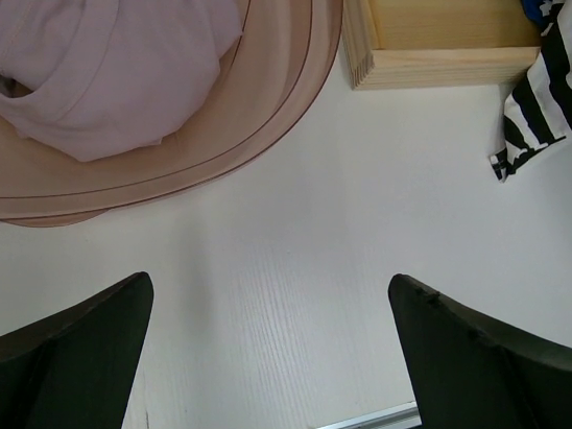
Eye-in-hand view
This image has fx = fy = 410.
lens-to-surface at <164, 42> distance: 32.9 centimetres
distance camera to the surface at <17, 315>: 31.6 centimetres
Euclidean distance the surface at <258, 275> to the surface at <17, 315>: 19.9 centimetres
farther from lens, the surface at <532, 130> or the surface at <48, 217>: the surface at <532, 130>
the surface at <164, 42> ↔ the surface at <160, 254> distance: 17.5 centimetres
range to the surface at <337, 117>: 41.9 centimetres
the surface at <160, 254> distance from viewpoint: 35.2 centimetres
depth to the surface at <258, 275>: 36.9 centimetres
